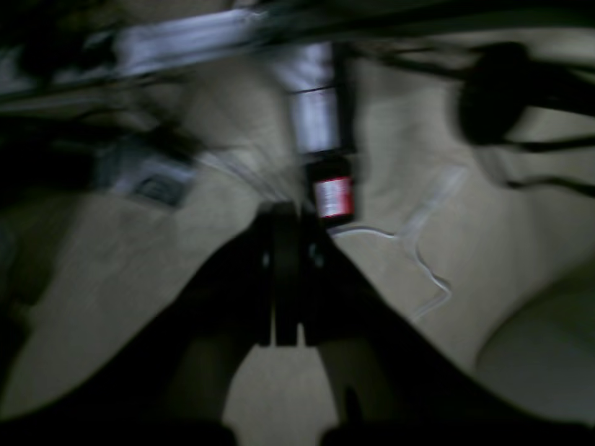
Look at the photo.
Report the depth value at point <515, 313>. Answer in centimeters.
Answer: 116.0 cm
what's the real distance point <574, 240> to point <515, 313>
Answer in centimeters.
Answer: 29.3 cm
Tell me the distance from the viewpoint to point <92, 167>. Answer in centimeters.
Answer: 50.3 cm
